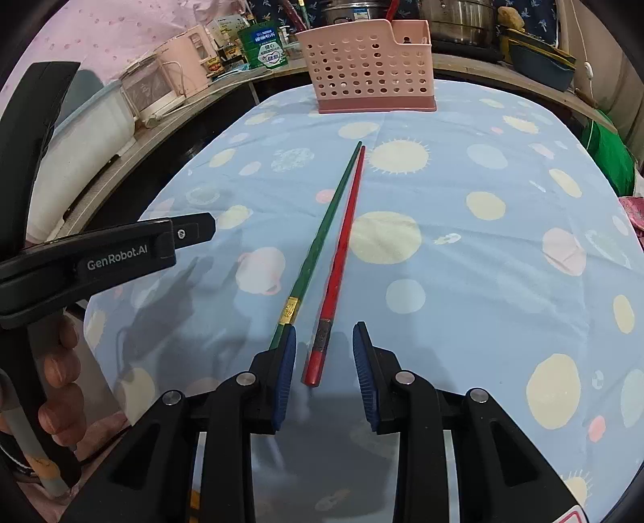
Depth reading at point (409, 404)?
6.5 cm.
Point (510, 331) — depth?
11.5 cm.
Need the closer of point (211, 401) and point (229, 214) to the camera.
Point (211, 401).
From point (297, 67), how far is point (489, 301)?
74.9 cm.
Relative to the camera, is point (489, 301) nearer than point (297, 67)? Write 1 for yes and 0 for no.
1
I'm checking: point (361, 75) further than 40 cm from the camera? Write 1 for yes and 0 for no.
0
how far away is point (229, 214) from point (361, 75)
26.5 cm.
